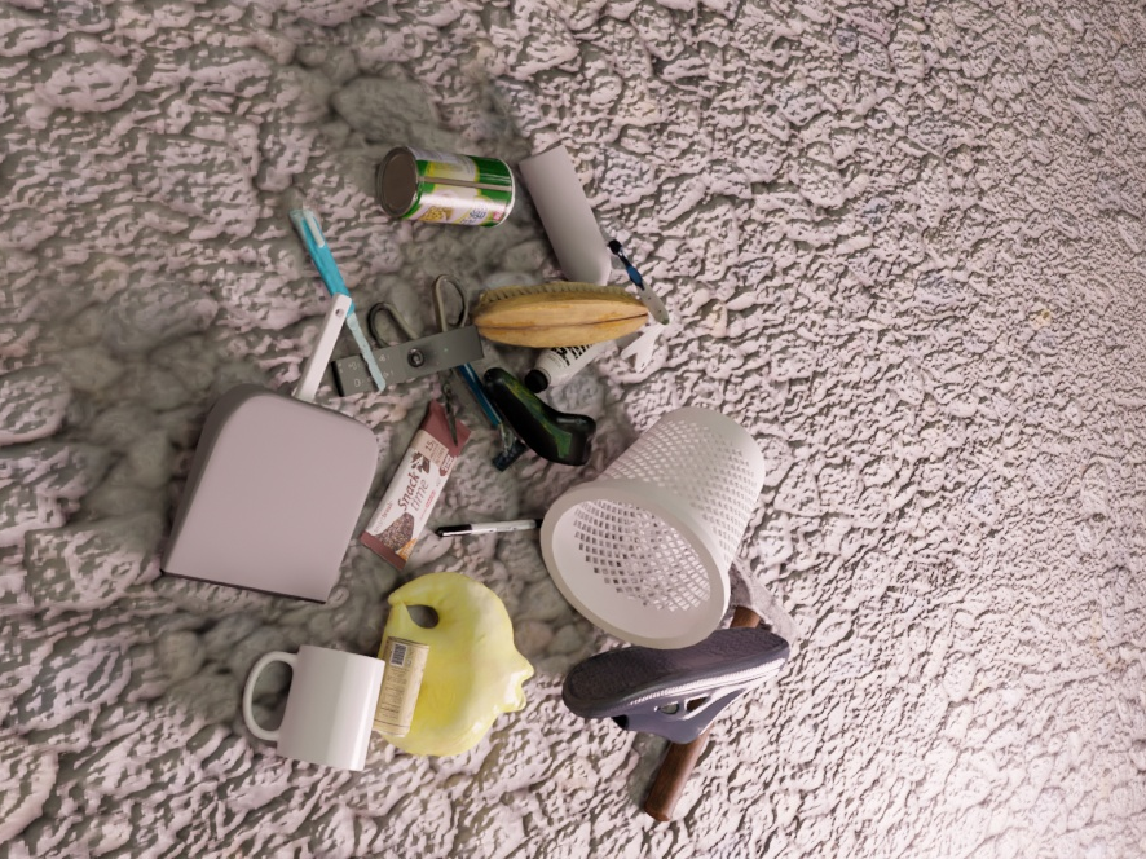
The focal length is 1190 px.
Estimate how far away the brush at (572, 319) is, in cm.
119.6
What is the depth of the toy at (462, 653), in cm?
108.7
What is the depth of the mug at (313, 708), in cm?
99.4
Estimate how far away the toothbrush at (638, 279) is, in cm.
124.2
